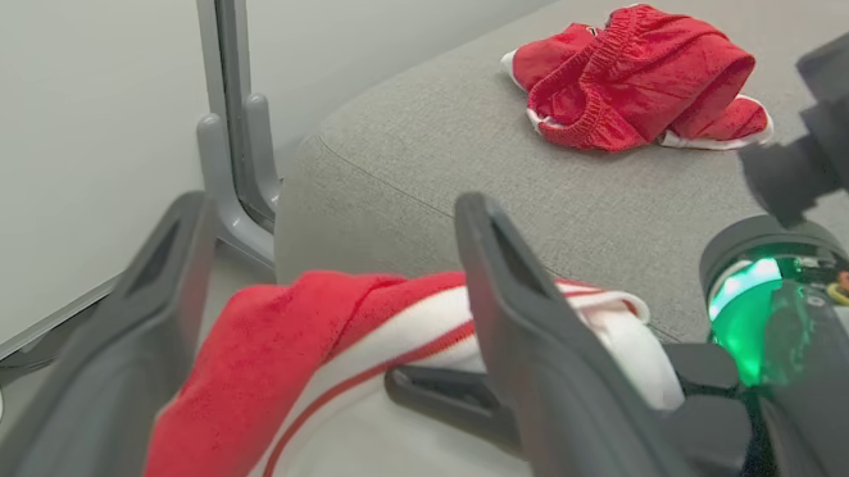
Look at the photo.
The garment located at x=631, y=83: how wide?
I'd estimate 11.1 cm.
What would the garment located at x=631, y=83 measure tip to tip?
close to 18.1 cm
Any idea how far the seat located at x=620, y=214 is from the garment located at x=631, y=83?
Close to 10.6 cm.
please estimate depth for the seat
About 44.3 cm from the camera.
